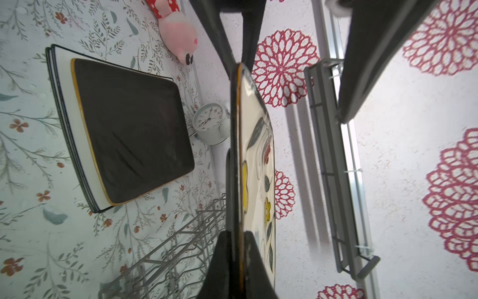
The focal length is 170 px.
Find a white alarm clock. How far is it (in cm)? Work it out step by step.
Position in the image: (211, 119)
Edge pixels: (204, 105), (219, 143)
Span in the image = √((219 − 204)² + (143 − 105)²) = 41 px
Actual span ≈ 12.2 cm
Depth = focal length × actual span ÷ span in the image = 170 × 12.2 ÷ 41 = 50.6 cm
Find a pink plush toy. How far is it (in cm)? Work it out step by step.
Position in the image: (178, 33)
Edge pixels: (160, 35), (190, 23)
Span in the image = √((190 − 160)² + (35 − 23)²) = 32 px
Actual span ≈ 7.9 cm
Depth = focal length × actual span ÷ span in the image = 170 × 7.9 ÷ 32 = 42.0 cm
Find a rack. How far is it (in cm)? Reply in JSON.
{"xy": [168, 274], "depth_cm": 34.5}
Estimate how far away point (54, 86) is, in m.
0.219
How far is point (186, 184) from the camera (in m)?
0.446
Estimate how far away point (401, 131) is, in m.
0.416
